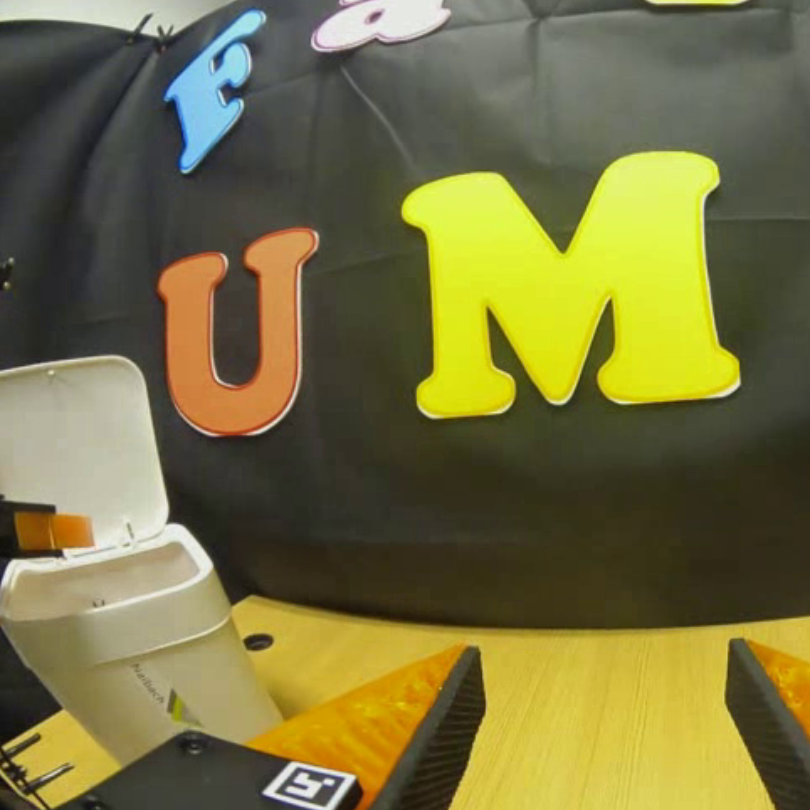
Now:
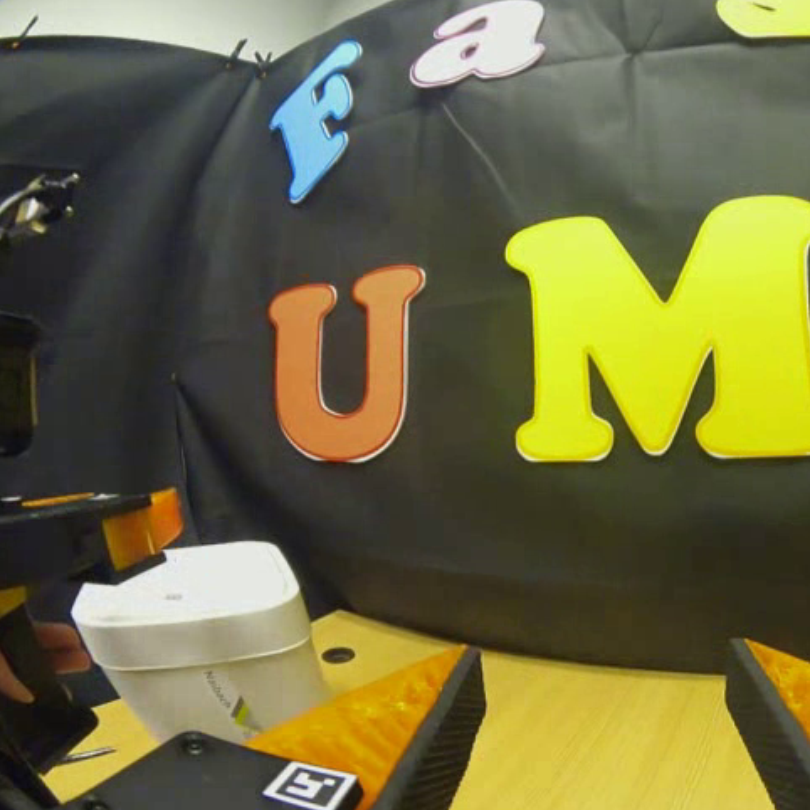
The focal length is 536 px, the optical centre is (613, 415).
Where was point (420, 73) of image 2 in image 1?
[322, 38]
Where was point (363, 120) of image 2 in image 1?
[261, 87]
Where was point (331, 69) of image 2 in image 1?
[232, 39]
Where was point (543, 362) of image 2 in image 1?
[441, 317]
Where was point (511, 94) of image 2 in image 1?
[413, 58]
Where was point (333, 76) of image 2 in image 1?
[233, 45]
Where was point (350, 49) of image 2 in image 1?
[253, 18]
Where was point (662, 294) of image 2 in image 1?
[561, 247]
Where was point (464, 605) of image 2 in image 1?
[374, 578]
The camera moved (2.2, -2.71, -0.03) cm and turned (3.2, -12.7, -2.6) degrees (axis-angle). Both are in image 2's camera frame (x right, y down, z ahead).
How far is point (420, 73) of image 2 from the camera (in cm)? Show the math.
In image 1: (322, 38)
Lens distortion: too large to triangulate
Estimated depth ≈ 65.0 cm
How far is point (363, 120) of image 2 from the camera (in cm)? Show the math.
In image 1: (261, 87)
Lens distortion: too large to triangulate
Estimated depth ≈ 68.3 cm
